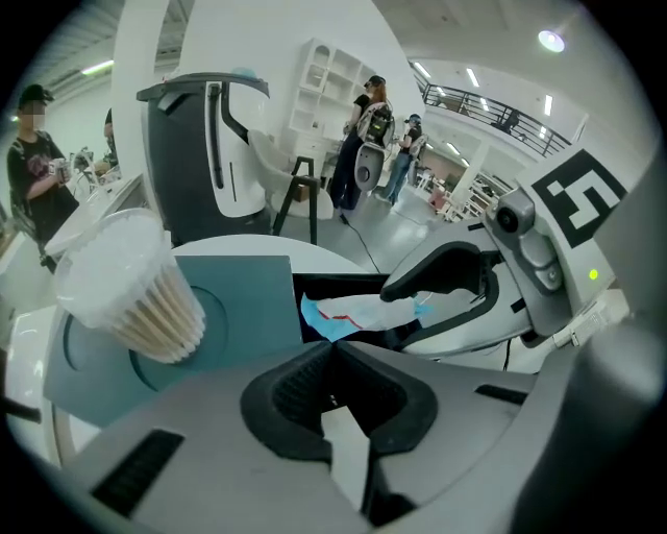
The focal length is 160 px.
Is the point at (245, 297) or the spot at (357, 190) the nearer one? the point at (245, 297)
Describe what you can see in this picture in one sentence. Robot grippers with black fingers are at a white table holding a clear container of cotton swabs and a teal tray with a blue-and-white packet in its dark compartment, while several people stand in a bright, white indoor space behind.
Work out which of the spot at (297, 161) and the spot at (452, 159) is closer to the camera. the spot at (297, 161)
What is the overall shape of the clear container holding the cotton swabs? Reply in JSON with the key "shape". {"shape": "cylindrical"}
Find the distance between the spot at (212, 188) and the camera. 0.74 meters
